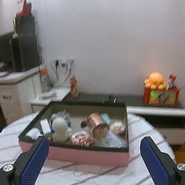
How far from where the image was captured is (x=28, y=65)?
4.458 ft

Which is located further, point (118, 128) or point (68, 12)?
point (68, 12)

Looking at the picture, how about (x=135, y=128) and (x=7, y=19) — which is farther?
(x=7, y=19)

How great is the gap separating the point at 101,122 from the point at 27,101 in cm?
115.9

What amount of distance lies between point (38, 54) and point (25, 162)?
63.77 inches

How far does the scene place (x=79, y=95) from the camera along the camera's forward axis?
154.6 cm

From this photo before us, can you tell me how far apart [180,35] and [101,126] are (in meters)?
1.364

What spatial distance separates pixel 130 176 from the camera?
0.269m

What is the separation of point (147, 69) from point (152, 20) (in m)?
0.499

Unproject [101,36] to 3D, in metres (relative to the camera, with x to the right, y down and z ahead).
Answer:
(0.087, -0.558, 1.365)

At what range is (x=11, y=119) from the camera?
1298 millimetres

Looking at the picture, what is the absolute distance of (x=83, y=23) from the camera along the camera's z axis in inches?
53.19

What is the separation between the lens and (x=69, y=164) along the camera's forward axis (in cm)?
31.3

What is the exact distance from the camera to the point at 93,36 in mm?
1382

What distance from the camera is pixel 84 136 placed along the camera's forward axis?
37.9 centimetres

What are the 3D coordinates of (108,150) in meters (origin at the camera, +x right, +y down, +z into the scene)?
(0.033, 0.121, 0.290)

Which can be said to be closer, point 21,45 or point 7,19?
point 21,45

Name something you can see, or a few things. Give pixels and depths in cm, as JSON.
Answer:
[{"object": "red box", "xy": [161, 92], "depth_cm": 121.8}, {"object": "low black-and-white cabinet", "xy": [155, 109], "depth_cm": 118.3}, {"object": "rose-gold can", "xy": [99, 125], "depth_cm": 34.1}, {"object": "white figurine", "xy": [60, 128], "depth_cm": 37.8}]
